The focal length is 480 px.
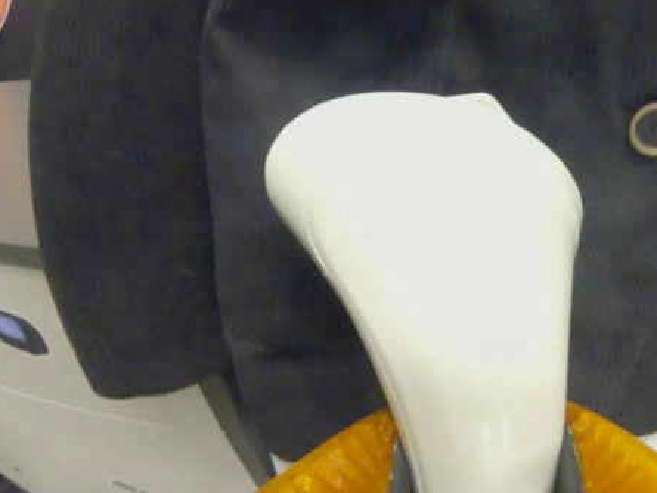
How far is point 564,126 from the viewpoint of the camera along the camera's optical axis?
5.55 inches

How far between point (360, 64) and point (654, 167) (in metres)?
0.111

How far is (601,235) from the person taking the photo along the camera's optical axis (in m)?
0.151

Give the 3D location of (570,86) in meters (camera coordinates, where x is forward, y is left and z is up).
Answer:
(0.135, -0.076, 0.061)

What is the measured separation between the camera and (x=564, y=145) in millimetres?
143

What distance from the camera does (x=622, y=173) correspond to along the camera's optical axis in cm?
14.3

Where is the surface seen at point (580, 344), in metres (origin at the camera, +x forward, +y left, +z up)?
(0.165, -0.095, -0.045)

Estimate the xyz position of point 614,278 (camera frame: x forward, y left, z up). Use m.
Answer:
(0.156, -0.105, -0.015)

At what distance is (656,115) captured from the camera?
0.431 feet

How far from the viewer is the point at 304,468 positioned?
0.106 meters

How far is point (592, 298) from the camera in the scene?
160mm

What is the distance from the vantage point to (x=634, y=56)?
0.124 meters

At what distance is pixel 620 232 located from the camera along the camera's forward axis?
150 mm
